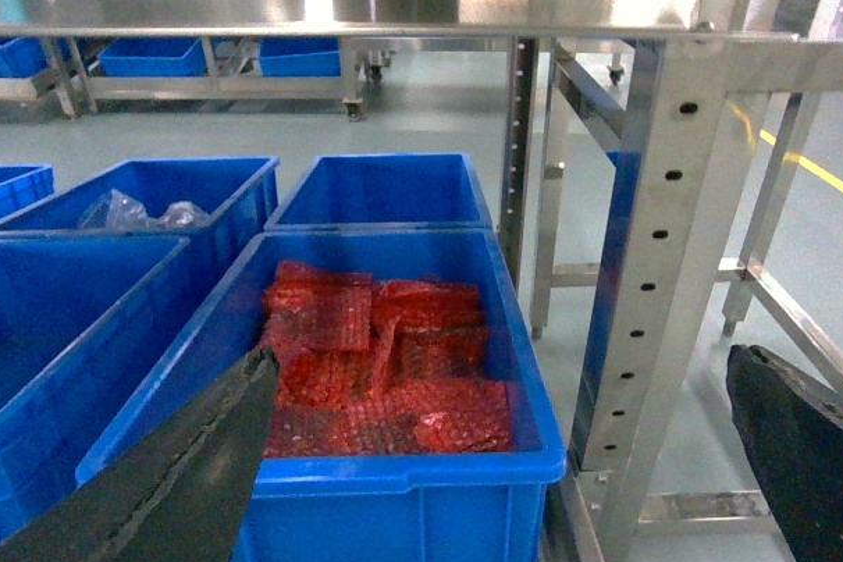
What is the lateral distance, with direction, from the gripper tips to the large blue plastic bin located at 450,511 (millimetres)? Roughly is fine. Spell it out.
Left by ten millimetres.
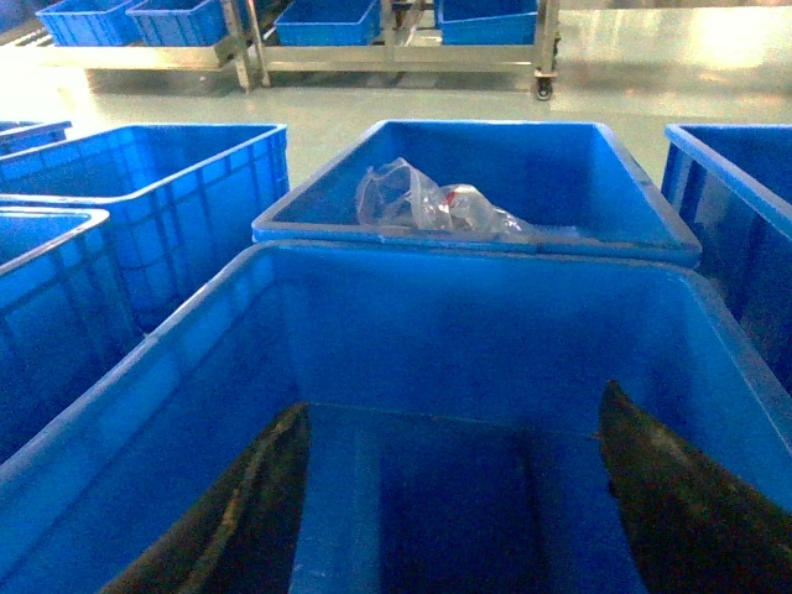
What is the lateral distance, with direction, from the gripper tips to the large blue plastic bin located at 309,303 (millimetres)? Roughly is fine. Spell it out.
Left by eighty-three millimetres.
